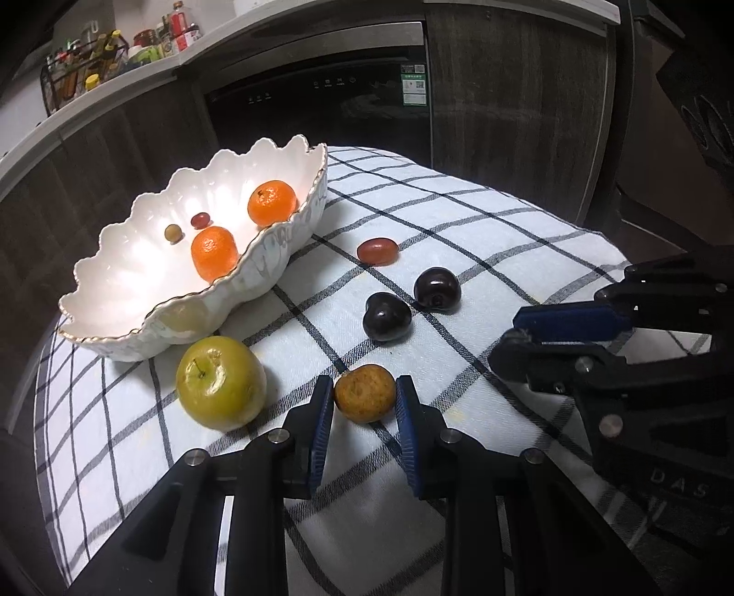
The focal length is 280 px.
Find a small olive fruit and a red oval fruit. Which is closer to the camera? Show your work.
Small olive fruit: pixel (172, 232), depth ≈ 25.8 cm
Red oval fruit: pixel (377, 250), depth ≈ 19.4 cm
Depths: 19.4 < 25.8
Closer: red oval fruit
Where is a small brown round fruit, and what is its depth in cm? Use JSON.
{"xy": [364, 397], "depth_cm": 10.9}
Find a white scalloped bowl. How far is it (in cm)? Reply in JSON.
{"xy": [137, 270], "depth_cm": 23.6}
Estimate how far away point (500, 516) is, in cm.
8.3
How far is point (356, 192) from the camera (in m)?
0.275
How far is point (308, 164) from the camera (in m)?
0.226
